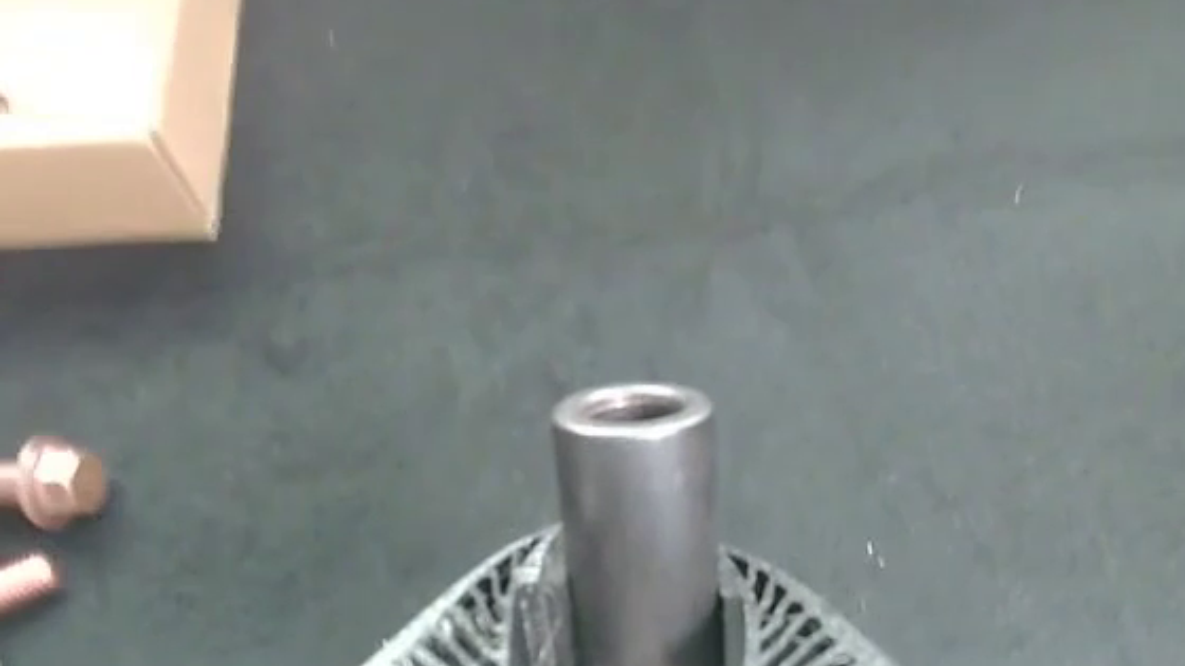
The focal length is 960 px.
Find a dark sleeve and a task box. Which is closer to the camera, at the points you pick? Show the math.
Dark sleeve: pixel (633, 527), depth ~ 11.1 cm
Task box: pixel (106, 81), depth ~ 29.2 cm
Compare the depths: 11.1 < 29.2
Answer: dark sleeve
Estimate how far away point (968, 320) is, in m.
0.28
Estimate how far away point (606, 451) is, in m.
0.11
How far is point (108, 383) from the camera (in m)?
0.25
